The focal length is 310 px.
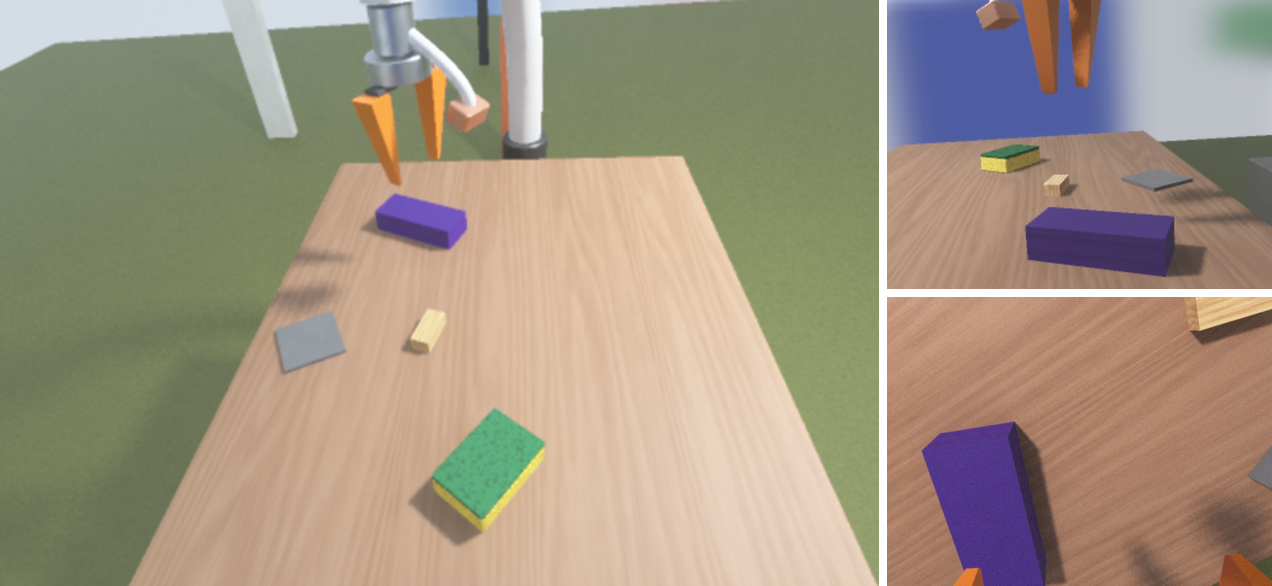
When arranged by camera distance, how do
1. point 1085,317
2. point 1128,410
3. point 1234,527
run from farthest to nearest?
1. point 1234,527
2. point 1128,410
3. point 1085,317

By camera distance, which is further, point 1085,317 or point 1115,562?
point 1115,562

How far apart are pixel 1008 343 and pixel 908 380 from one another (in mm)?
79

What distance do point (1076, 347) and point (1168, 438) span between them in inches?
4.15

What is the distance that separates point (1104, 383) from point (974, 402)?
101 millimetres

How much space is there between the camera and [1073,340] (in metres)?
0.229

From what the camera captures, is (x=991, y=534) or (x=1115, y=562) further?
(x=1115, y=562)

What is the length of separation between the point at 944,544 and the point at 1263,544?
304 mm

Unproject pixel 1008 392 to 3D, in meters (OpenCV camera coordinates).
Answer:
(-0.054, -0.037, 0.239)

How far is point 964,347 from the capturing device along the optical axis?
226 millimetres

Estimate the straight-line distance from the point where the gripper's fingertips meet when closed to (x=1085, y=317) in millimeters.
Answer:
182

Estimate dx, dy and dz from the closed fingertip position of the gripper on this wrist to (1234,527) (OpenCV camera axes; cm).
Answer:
(14.0, 3.9, 19.9)

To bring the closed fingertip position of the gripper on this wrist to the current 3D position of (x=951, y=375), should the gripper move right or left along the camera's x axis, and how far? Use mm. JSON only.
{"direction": "left", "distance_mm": 103}

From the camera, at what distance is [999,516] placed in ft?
0.768

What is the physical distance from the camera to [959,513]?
0.231m

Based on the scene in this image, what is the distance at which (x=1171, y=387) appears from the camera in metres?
0.246

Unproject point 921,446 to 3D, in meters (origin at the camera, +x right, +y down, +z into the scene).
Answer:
(-0.126, 0.004, 0.249)

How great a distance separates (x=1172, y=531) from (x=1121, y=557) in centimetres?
5.4

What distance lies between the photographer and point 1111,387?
0.796 ft

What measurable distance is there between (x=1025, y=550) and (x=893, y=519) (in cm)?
12.2

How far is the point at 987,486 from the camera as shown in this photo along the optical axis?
0.738ft

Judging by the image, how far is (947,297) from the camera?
8.41 inches

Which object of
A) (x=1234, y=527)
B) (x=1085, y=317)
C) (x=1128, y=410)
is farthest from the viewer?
(x=1234, y=527)

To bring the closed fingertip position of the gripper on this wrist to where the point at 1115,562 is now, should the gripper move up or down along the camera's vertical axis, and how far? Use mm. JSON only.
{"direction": "down", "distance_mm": 74}

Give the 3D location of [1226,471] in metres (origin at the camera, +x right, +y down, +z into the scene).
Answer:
(0.130, 0.027, 0.276)

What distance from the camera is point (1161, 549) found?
0.301 m
